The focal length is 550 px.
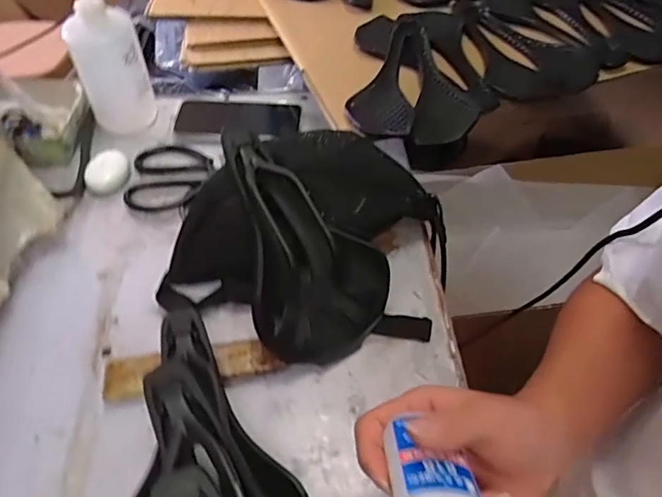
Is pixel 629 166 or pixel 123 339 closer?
pixel 123 339

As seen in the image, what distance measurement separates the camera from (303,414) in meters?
0.47

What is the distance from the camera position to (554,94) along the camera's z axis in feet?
2.07

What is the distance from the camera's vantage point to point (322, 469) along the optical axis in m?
0.44

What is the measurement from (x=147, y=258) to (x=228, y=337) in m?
0.14

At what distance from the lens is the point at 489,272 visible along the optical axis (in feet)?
3.69

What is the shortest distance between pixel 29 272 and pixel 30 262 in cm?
1.1

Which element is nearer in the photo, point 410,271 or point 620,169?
point 410,271

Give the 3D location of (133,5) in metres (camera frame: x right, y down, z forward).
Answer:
(-0.735, -0.905, 2.033)

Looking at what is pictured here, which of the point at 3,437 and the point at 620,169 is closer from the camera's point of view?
the point at 3,437

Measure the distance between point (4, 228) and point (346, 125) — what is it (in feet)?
1.18

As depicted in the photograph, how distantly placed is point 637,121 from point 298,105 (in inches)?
28.58

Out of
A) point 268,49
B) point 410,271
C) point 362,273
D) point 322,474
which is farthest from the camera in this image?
point 268,49

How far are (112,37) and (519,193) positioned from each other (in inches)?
31.07

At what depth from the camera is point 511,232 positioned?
3.644 feet

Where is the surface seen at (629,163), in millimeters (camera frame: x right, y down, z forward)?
(581, -165, 1062)

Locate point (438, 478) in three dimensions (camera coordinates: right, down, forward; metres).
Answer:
(0.057, 0.122, 0.290)

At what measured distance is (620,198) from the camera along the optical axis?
111.5 cm

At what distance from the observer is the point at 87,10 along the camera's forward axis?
59.8cm

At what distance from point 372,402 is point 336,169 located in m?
0.23

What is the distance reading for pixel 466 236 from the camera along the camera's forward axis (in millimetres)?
1101

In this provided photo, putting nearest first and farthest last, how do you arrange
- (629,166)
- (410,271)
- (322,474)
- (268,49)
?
(322,474), (410,271), (268,49), (629,166)

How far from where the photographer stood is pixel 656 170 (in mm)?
1079
